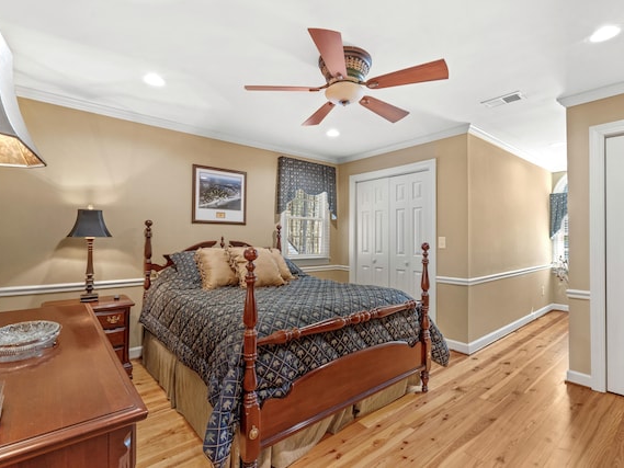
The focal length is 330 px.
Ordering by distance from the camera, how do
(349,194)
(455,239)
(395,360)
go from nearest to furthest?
1. (395,360)
2. (455,239)
3. (349,194)

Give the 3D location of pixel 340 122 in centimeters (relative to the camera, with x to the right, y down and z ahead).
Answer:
(31, -118, 347)

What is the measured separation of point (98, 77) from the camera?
8.57 feet

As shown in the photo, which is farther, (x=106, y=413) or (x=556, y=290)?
(x=556, y=290)

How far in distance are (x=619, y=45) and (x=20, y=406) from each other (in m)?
3.33

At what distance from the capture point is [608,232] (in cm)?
261

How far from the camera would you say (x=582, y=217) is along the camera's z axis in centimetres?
273

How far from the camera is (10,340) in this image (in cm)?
116

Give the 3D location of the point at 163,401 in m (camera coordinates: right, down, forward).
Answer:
(-1.12, 1.27, 2.55)

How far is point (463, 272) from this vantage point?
354 centimetres

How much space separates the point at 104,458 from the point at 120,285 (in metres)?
2.90

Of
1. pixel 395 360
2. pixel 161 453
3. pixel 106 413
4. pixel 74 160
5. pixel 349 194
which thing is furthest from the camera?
pixel 349 194

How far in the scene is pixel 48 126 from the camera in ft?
9.63

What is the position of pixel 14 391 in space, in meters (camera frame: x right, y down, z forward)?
(-0.73, 0.39, 0.85)

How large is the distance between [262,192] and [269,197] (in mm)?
116

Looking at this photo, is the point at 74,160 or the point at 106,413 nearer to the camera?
the point at 106,413

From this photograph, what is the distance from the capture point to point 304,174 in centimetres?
462

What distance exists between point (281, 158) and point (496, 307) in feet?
10.8

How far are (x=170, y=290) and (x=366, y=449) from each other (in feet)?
6.37

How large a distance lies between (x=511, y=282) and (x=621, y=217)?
1882 mm

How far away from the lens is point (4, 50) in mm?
892

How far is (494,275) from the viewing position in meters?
3.89
